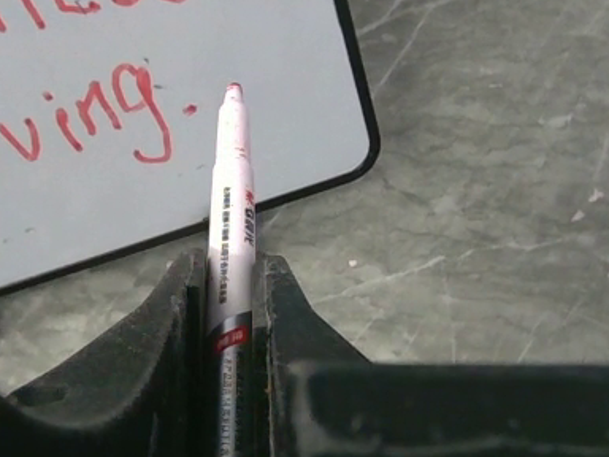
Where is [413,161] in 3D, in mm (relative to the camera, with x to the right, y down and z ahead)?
(59, -37, 379)

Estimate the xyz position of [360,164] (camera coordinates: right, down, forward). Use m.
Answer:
(0.028, -0.033, 0.348)

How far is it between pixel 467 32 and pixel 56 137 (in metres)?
0.238

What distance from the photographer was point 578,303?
35.0cm

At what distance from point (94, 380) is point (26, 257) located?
0.285 metres

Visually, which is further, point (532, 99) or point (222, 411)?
point (532, 99)

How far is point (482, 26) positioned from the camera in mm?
398

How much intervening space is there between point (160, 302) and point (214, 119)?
0.696ft

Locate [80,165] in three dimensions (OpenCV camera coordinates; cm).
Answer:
(-10.7, -3.0, 32.0)

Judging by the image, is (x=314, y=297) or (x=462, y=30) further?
(x=462, y=30)

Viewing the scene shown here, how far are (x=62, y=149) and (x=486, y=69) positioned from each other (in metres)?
0.235

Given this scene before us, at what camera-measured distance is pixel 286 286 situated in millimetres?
124

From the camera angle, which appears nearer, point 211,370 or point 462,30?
point 211,370

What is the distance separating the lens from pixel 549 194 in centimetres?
36.7

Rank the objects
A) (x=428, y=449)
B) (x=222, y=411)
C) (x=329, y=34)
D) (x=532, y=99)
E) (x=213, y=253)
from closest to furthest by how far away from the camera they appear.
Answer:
1. (x=428, y=449)
2. (x=222, y=411)
3. (x=213, y=253)
4. (x=329, y=34)
5. (x=532, y=99)

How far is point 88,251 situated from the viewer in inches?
13.70

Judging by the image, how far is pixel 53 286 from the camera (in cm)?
37.9

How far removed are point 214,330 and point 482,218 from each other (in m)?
0.265

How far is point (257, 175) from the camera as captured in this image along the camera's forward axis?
0.340 m

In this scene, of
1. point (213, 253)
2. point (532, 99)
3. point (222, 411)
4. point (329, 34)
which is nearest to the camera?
point (222, 411)

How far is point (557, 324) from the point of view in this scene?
34.8cm

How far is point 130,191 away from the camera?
13.08 inches

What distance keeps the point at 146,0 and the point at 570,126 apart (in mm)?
233
